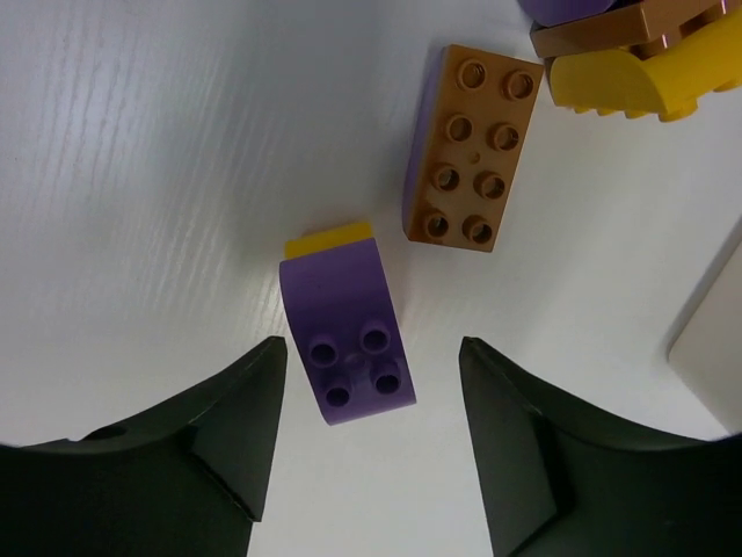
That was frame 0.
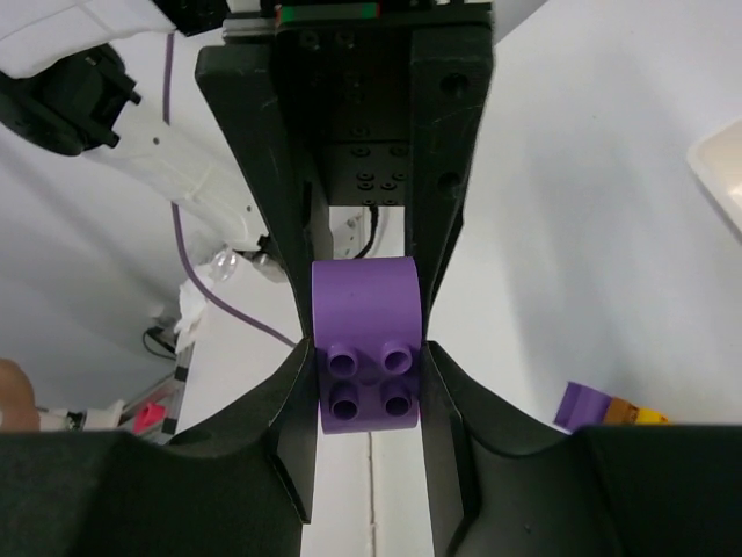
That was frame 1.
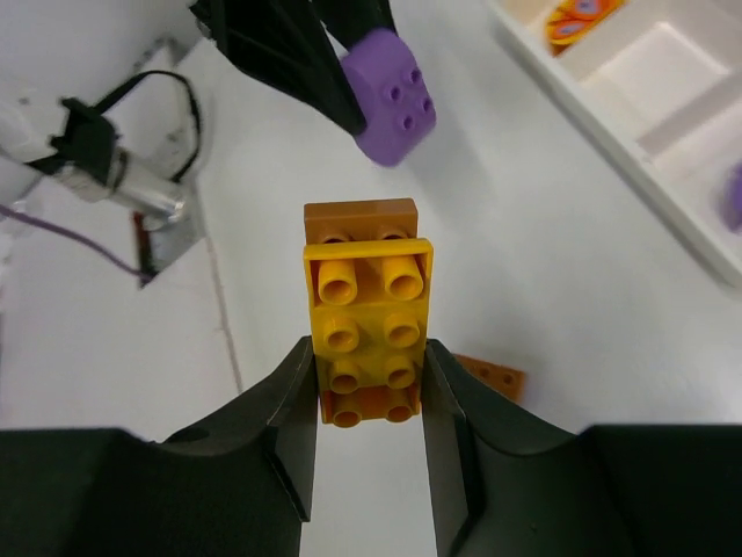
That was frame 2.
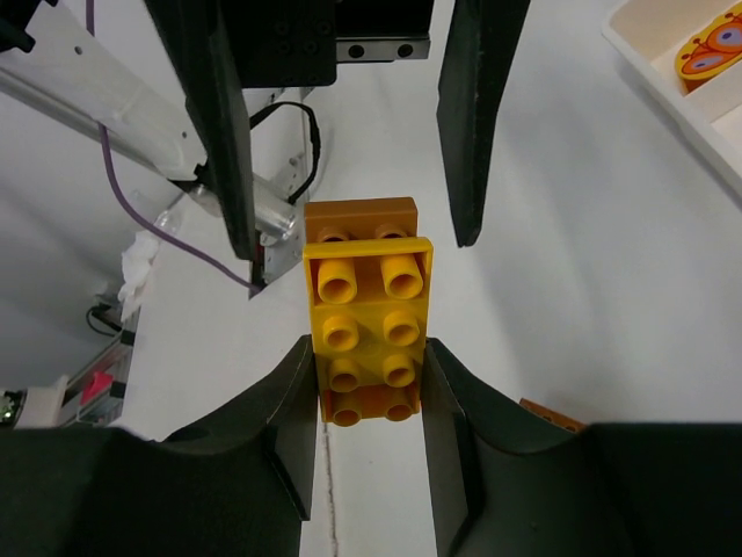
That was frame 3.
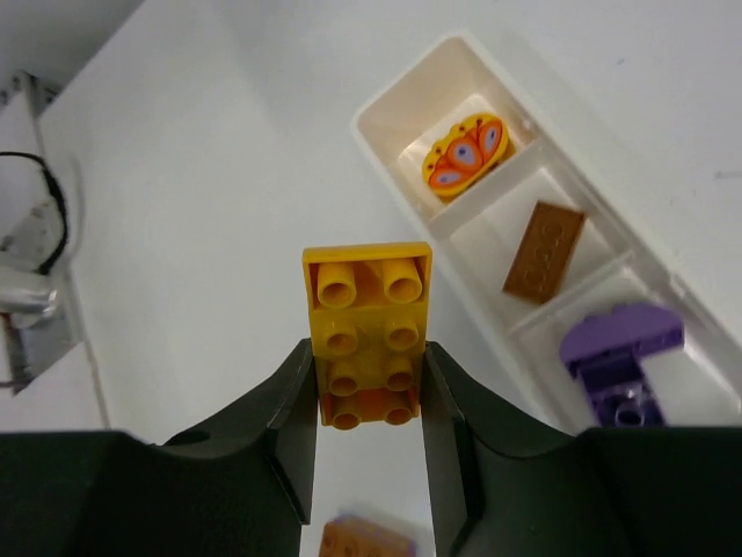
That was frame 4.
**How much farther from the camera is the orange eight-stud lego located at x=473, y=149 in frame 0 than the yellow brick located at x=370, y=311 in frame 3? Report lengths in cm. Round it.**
3 centimeters

